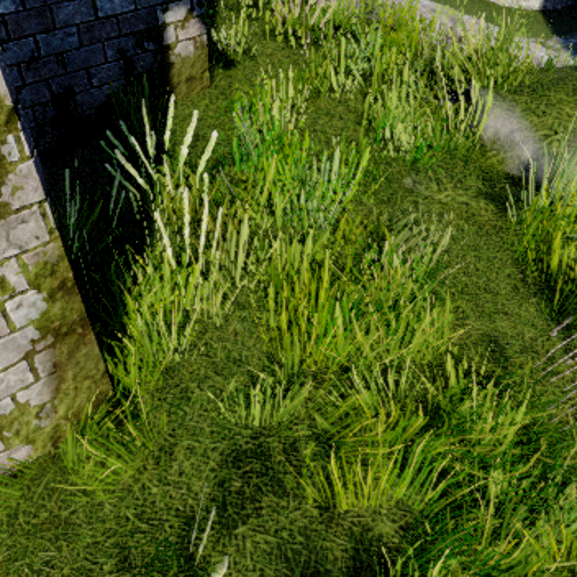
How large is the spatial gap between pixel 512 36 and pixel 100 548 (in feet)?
18.6

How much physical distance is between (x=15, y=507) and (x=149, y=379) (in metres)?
1.02

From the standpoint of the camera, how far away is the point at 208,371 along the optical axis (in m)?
3.38

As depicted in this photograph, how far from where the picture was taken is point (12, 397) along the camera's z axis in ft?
8.10

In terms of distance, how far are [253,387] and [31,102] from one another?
3448 millimetres

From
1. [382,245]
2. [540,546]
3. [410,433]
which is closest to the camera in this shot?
[540,546]

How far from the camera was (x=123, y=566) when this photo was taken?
8.19 ft

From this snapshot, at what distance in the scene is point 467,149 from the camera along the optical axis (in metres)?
5.34

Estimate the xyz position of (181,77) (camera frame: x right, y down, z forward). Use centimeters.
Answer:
(-115, -220, 570)

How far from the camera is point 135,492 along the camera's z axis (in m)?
2.77

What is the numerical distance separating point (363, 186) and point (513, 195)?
1.32m

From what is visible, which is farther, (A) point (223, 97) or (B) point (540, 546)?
(A) point (223, 97)

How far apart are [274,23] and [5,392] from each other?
19.6ft

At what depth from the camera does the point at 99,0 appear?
473 centimetres

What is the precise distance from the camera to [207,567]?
8.29 ft

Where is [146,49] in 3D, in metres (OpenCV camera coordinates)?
(-1.40, -2.30, 5.27)

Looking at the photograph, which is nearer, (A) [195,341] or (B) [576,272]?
(A) [195,341]

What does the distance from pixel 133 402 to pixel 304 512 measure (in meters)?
1.21

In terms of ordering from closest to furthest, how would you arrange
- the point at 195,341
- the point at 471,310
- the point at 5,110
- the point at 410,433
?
the point at 5,110, the point at 410,433, the point at 195,341, the point at 471,310

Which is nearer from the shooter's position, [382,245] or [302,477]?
[302,477]

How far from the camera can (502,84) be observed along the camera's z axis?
557cm

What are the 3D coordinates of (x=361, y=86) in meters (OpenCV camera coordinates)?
(0.83, -2.33, 6.40)

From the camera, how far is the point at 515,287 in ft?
13.6
